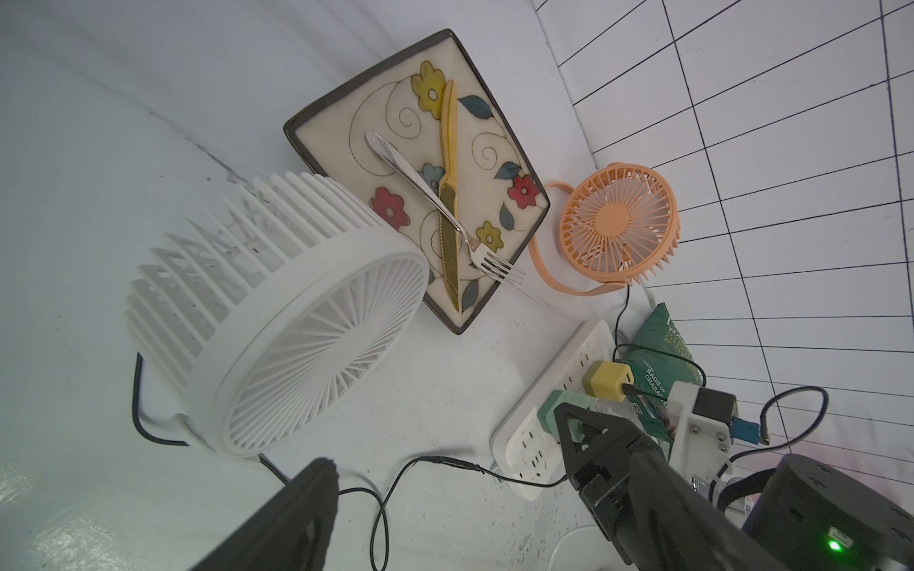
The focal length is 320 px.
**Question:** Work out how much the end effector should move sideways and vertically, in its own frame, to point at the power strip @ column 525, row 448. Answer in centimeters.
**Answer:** right by 6.3; down by 21.7

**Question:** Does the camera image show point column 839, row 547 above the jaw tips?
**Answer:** no

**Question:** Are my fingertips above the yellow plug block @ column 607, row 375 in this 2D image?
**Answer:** no

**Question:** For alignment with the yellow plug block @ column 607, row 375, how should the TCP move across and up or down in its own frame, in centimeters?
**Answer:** right by 16.8; down by 17.5

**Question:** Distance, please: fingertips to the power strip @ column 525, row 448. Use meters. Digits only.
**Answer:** 0.284

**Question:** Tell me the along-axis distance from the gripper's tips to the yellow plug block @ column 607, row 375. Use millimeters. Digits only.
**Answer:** 233

